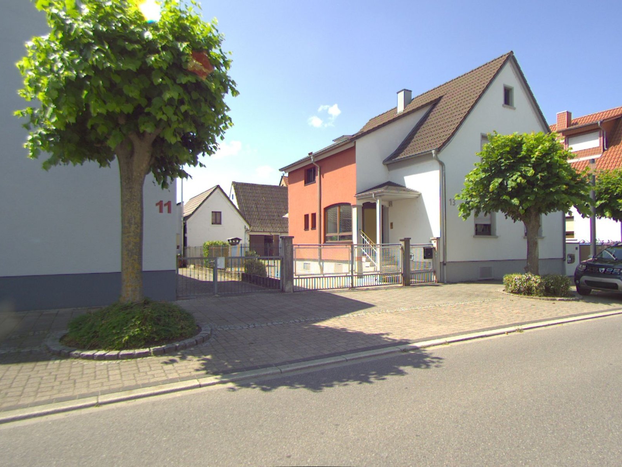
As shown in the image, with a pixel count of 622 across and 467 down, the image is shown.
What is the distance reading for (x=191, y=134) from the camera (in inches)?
217

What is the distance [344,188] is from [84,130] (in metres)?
11.7

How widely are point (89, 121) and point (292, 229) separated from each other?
639 inches

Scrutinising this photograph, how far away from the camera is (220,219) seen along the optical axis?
26.5 metres

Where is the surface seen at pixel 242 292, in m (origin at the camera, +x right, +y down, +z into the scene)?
(-1.92, 1.60, 10.75)

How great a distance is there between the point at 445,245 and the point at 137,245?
11.6 metres

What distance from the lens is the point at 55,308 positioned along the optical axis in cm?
843

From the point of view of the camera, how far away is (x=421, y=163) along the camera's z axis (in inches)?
592

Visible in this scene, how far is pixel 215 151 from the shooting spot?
6.72 m

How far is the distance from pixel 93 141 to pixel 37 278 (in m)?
3.98

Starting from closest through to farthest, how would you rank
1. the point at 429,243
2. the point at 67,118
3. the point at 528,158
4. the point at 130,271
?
the point at 67,118
the point at 130,271
the point at 528,158
the point at 429,243

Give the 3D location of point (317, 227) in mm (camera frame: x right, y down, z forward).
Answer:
(298, -274, 18561)

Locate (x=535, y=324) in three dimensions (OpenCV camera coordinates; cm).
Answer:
(451, 175, 762)

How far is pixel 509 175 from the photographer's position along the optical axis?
10.9 m

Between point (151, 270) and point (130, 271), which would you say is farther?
point (151, 270)

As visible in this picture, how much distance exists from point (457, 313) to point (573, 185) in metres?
6.19

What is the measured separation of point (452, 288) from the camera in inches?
492

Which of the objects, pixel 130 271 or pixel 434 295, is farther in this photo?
pixel 434 295

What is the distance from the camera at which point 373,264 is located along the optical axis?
13.0 m

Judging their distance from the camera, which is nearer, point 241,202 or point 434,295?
point 434,295

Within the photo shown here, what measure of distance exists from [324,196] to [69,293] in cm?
1163

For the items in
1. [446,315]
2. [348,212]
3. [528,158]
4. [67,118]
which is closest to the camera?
[67,118]

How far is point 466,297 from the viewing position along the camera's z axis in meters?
10.6
